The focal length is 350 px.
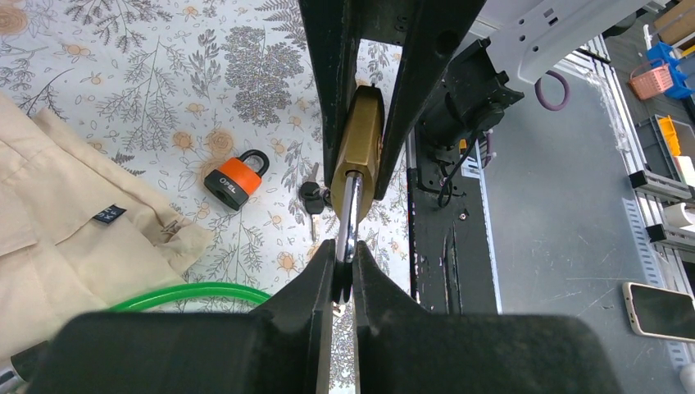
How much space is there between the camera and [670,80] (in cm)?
267.0

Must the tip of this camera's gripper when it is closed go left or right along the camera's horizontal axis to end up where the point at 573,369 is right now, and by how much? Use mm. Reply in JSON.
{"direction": "right", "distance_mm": 22}

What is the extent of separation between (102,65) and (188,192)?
171mm

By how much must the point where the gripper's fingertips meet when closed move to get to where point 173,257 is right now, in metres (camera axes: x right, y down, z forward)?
(-0.156, 0.032, 0.165)

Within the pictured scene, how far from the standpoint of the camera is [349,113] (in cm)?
14.5

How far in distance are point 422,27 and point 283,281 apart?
30.4 cm

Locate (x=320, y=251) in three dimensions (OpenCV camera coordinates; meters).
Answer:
(-0.010, 0.018, 0.126)

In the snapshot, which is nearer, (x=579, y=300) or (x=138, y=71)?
(x=138, y=71)

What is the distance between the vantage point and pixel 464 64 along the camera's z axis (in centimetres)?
41.1

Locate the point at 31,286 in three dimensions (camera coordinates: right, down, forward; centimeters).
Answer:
(-22.4, 6.1, 24.6)

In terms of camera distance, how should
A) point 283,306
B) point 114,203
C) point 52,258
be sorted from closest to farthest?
1. point 283,306
2. point 52,258
3. point 114,203

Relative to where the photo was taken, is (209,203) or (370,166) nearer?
(370,166)

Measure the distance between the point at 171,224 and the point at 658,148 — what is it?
2.896 meters

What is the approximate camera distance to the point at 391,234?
17.29 inches

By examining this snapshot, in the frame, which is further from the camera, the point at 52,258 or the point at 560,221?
the point at 560,221

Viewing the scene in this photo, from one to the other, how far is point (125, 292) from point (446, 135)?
40.7 centimetres

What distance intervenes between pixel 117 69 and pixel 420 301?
0.430m

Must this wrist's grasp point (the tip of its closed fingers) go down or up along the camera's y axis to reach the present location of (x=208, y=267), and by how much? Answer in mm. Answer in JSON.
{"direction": "down", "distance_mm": 46}

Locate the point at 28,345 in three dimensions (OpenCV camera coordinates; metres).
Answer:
(-0.227, 0.103, 0.247)

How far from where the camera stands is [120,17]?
40.4cm

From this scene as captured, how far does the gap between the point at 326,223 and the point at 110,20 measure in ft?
1.115

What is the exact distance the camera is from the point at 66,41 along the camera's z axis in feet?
1.220

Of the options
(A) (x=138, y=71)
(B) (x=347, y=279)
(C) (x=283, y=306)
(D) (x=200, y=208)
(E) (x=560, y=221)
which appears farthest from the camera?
(E) (x=560, y=221)

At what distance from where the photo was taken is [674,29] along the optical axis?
3.034 metres

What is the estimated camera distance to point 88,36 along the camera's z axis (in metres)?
0.383

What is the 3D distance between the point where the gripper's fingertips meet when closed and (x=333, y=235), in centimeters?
26.0

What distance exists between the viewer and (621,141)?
73.5cm
